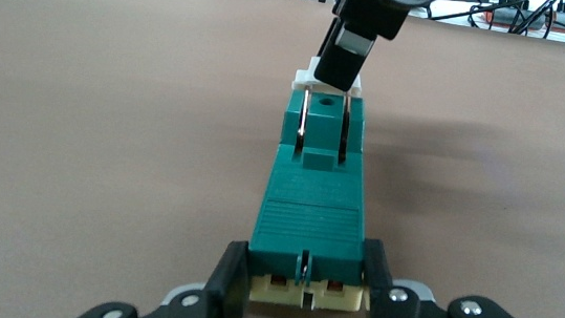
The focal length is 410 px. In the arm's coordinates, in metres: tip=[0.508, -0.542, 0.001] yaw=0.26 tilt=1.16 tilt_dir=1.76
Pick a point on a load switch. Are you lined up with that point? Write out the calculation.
Load switch: at (312, 189)
Spot straight below the gripper: (305, 263)
Gap right in the image ~ -0.001 m
Gap up in the image ~ 0.021 m
Image right, in the arm's axes = (cos(yaw), sin(yaw)) = (cos(0.26), sin(0.26)) = (0.966, 0.257)
Image up, in the arm's axes = (-sin(yaw), cos(yaw)) = (-0.257, 0.966)
Move = gap right * image right + gap up * image up = -0.001 * (0.966, 0.257) + 0.021 * (-0.257, 0.966) = (-0.006, 0.020) m
New position = tip + move = (0.508, -0.542) + (-0.006, 0.020) = (0.502, -0.522) m
Length of the move = sqrt((-0.006)**2 + 0.020**2) = 0.021 m
Lined up (within 0.02 m)? 0.021 >= 0.02, so no
